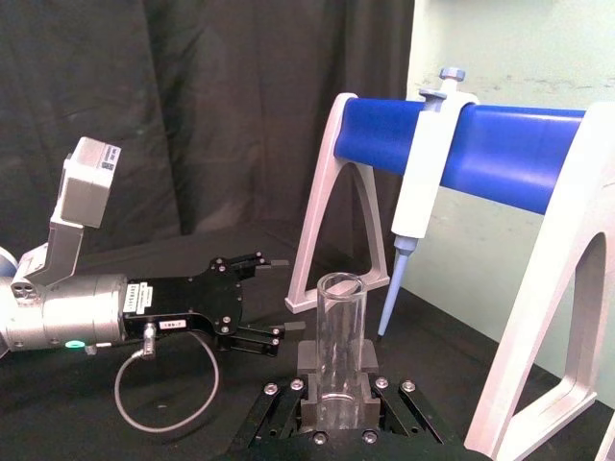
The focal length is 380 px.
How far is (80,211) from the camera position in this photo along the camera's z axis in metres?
0.23

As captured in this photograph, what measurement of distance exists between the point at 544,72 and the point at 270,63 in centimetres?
46.7

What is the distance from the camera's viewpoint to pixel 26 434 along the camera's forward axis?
332 millimetres

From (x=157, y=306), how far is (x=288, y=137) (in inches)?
21.46

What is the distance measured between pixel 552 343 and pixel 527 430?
1.501 feet

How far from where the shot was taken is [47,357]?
0.42 meters

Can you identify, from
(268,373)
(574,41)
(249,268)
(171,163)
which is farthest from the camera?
(171,163)

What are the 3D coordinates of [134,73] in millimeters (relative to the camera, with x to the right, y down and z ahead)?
(-282, -258, 613)

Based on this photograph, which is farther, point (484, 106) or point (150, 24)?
point (150, 24)

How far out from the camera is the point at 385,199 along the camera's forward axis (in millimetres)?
884

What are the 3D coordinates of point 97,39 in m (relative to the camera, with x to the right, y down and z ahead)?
(-0.320, -0.293, 0.573)

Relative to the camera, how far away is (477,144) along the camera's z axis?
0.29 m

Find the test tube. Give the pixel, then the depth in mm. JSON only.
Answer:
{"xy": [340, 331], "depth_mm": 135}

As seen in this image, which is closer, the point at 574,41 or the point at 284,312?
the point at 284,312

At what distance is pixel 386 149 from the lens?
382 mm

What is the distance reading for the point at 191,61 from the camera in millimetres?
655

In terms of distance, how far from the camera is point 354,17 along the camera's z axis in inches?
28.36

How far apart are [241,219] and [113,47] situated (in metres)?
0.38
